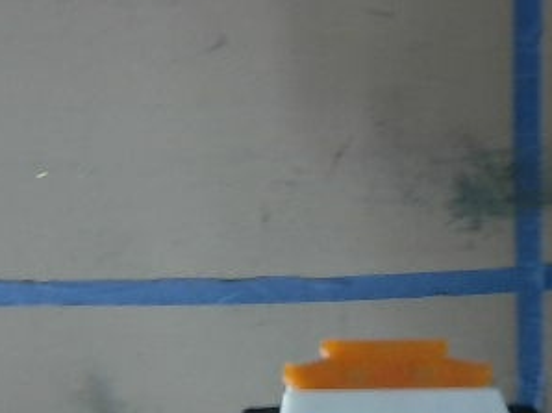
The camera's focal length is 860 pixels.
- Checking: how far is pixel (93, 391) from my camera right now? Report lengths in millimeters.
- 353 millimeters.
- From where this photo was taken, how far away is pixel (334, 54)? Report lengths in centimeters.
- Looks like 31.1 centimeters.
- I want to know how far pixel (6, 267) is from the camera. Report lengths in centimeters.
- Maybe 34.4 centimeters.
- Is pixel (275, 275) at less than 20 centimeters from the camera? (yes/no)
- No.
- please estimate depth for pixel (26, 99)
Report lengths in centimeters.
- 32.7 centimeters or so.
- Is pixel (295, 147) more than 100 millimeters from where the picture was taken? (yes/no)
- Yes.
